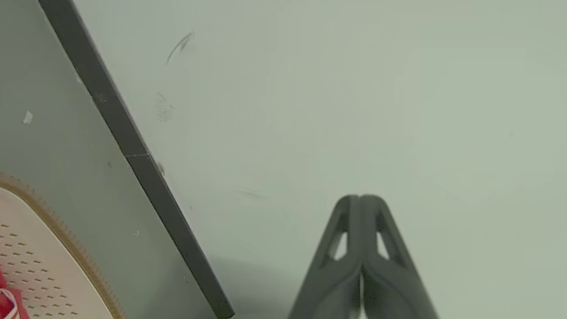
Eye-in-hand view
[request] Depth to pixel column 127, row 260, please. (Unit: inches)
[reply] It's 27.5 in away.
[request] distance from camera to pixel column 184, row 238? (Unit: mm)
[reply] 809 mm.
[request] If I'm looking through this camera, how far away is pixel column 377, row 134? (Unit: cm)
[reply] Its depth is about 56.0 cm.
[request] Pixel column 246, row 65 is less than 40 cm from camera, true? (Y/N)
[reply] N
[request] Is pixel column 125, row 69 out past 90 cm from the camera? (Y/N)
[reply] N
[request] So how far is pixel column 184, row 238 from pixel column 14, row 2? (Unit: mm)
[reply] Straight line: 456 mm.
